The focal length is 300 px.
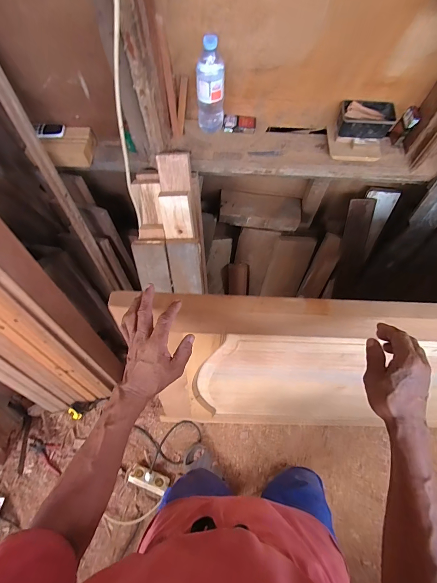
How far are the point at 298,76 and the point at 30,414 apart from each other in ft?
5.175

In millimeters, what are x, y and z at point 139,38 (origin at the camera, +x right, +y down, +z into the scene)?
(-161, -514, 613)

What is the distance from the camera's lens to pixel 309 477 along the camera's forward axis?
787 mm

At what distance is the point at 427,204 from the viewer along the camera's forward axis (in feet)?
3.156

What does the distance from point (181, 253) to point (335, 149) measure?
0.557m

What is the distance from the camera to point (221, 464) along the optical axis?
1.251 m

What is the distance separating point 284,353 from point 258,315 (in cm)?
19.2

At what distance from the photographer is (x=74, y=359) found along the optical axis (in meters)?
1.103

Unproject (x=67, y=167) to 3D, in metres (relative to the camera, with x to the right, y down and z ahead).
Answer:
(-0.493, -0.404, 0.985)

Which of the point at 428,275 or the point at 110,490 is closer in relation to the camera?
the point at 110,490

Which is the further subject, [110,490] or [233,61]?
[233,61]

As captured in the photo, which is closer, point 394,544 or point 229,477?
point 394,544

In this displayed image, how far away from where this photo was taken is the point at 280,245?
4.019 feet

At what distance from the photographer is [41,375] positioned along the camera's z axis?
1141 millimetres

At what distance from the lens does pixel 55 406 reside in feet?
4.333

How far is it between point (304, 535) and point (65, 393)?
1075 millimetres

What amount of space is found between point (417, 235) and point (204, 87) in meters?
0.868

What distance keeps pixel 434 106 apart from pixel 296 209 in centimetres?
48.9

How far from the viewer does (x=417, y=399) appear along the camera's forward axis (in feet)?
1.319

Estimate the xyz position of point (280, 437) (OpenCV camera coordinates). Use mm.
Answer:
(266, 622, 1283)

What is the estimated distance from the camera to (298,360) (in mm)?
793

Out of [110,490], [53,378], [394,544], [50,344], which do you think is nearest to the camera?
[394,544]

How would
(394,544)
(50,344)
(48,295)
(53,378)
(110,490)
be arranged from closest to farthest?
1. (394,544)
2. (110,490)
3. (48,295)
4. (50,344)
5. (53,378)
